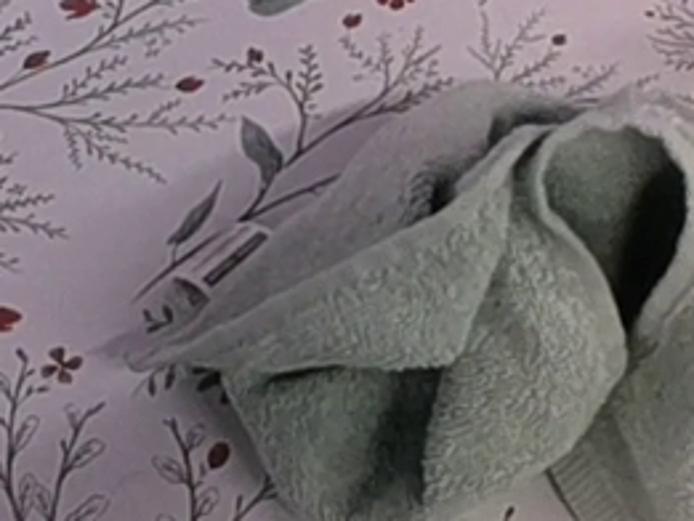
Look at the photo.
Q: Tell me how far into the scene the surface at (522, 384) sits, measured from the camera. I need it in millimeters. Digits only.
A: 194
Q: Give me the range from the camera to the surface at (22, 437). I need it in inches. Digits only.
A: 9.9
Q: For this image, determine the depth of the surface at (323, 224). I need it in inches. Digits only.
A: 8.9
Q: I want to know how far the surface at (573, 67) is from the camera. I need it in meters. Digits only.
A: 0.340
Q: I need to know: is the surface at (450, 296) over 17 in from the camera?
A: No
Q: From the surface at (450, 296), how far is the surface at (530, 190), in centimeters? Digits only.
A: 2.6
